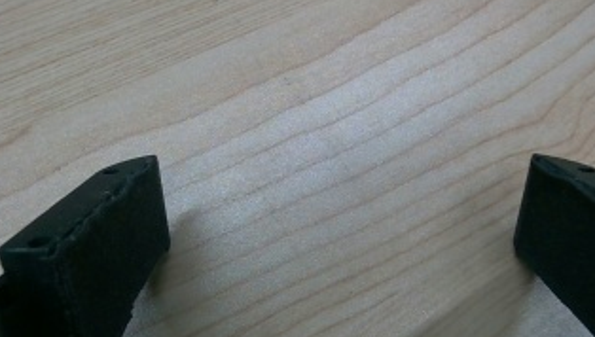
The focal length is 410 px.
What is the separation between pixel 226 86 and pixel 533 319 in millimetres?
97

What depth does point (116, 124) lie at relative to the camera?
4.40 inches

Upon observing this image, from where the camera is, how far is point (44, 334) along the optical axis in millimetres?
60

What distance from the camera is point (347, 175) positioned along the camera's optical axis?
104mm

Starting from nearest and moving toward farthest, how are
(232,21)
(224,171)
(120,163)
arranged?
(120,163) → (224,171) → (232,21)

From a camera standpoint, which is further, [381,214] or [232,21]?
[232,21]

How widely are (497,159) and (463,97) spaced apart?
2.1 cm

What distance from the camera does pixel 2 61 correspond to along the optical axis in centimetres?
12.1

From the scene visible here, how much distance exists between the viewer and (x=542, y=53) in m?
0.122

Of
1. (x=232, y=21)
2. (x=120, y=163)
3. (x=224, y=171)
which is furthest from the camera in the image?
(x=232, y=21)

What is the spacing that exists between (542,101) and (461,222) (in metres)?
0.046

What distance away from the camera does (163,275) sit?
0.094m

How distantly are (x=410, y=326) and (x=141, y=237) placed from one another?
59 mm

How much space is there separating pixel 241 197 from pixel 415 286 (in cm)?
4.7

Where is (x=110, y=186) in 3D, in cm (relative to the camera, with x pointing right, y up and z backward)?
(-3.3, -0.3, -7.4)

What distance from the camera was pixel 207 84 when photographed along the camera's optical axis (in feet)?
0.385

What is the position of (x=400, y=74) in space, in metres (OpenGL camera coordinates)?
(0.030, 0.027, -0.118)

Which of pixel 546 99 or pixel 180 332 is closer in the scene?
pixel 180 332

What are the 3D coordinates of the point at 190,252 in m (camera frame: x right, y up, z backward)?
(-0.025, -0.020, -0.096)

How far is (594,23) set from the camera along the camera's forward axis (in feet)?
0.417

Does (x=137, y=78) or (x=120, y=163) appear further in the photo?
(x=137, y=78)

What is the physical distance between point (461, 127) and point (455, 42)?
3.0 centimetres

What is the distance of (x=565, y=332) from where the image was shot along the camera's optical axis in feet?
0.286
